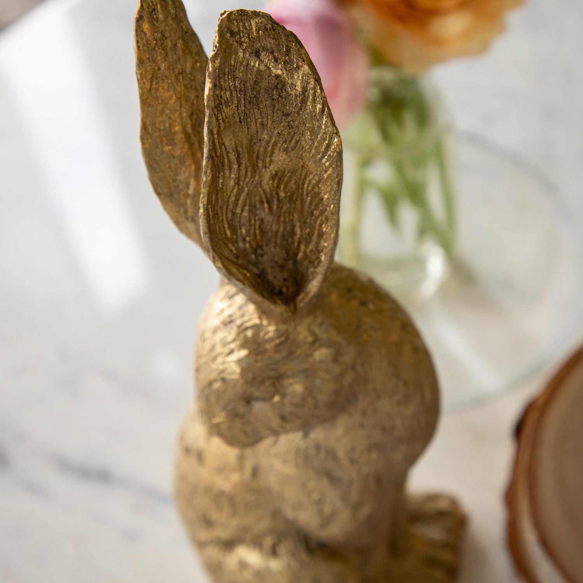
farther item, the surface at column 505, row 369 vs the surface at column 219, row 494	The surface at column 505, row 369
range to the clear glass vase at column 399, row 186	550 mm
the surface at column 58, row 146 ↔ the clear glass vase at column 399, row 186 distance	198 mm
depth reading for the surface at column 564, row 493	464 mm
